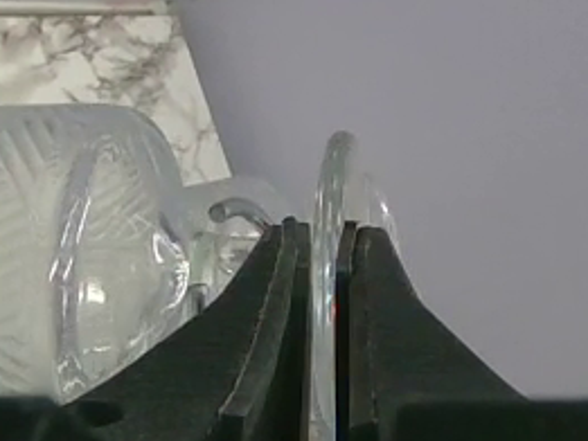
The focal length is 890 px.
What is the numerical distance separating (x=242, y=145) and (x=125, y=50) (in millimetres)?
170

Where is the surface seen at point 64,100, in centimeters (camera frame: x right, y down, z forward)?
(-14.9, -8.0, 58.6)

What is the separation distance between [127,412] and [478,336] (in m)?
0.713

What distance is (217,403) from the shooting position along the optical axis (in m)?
0.078

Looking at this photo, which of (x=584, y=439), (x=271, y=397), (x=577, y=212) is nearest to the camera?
(x=584, y=439)

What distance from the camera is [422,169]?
2.461 feet

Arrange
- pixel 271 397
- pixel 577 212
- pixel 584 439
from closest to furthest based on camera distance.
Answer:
pixel 584 439 → pixel 271 397 → pixel 577 212

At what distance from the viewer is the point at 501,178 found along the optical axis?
72.7 centimetres

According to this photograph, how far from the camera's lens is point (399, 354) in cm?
9.0

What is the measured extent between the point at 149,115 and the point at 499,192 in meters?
0.291

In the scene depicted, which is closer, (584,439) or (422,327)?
(584,439)

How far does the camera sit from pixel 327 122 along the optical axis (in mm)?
772

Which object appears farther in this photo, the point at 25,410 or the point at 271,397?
the point at 271,397

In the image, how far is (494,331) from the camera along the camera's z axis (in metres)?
0.756

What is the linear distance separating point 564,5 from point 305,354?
0.634m

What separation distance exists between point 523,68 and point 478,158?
0.084 metres

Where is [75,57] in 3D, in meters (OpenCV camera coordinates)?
(-0.148, -0.112, 0.607)

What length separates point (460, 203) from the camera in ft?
2.441

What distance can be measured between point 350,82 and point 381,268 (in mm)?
650

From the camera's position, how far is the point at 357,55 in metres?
0.749

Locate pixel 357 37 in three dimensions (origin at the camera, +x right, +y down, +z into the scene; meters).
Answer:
(0.055, -0.158, 0.746)

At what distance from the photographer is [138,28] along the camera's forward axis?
0.692 meters
